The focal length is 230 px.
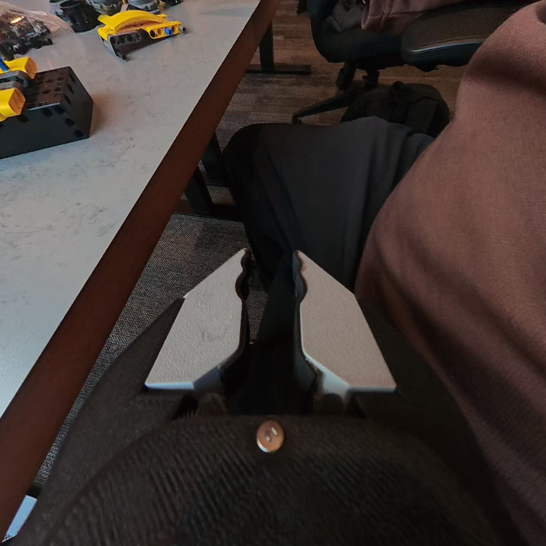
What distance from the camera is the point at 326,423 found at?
5.2 centimetres

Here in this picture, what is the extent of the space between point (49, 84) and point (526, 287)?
308 millimetres

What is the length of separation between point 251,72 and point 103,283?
77.34 inches

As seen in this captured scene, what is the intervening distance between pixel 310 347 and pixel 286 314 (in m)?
0.142

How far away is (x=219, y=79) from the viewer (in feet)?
0.710

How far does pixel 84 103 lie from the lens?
186 millimetres

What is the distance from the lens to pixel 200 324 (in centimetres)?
8.2

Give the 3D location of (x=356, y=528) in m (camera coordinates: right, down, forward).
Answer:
(0.014, 0.043, 0.038)

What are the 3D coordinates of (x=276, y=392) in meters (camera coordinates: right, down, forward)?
(0.003, 0.096, 0.185)

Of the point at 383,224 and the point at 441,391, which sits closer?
the point at 441,391

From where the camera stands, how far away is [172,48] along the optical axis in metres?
0.241

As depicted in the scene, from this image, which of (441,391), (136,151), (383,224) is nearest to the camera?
(441,391)

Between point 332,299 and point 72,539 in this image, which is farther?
point 332,299

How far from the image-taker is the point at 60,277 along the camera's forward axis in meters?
0.121

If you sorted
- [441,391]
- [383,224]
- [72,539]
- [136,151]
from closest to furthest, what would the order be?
[72,539] < [441,391] < [136,151] < [383,224]

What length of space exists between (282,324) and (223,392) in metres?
0.144

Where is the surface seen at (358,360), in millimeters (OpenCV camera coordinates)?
(26, 27, 70)

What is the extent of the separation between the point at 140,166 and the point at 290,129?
19.5cm

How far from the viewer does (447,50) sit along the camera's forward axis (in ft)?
0.790

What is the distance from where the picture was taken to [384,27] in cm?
27.8

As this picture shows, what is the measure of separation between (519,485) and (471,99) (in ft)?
0.666

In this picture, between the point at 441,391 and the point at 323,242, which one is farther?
the point at 323,242

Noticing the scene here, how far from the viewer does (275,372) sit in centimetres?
19.6
